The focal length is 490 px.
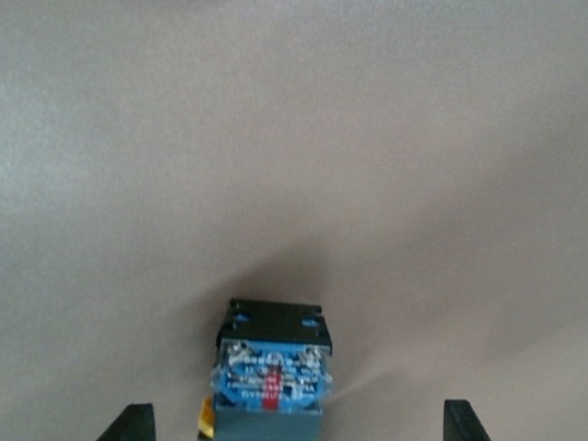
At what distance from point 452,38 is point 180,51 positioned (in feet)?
0.274

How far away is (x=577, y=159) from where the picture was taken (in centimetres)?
16.2

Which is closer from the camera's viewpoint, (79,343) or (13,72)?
(13,72)

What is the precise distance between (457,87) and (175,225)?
0.102 meters

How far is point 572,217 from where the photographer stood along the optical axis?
168 millimetres

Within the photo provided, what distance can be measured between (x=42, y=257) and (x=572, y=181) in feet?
0.592

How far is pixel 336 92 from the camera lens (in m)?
0.154

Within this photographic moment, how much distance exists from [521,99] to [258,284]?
10.8 cm

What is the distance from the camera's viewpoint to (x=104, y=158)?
0.156 metres

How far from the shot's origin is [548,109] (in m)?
0.157

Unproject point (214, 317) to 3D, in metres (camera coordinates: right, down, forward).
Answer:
(-0.028, 0.034, 0.174)

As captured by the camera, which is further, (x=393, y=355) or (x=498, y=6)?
(x=393, y=355)

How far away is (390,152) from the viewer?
0.159 metres

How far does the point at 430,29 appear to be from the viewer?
0.491 ft

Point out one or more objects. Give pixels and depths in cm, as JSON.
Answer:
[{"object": "orange-capped button", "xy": [267, 374], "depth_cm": 15.1}]

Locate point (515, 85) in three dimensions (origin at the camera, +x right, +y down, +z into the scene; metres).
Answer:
(0.072, -0.044, 0.155)

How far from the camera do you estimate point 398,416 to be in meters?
0.187
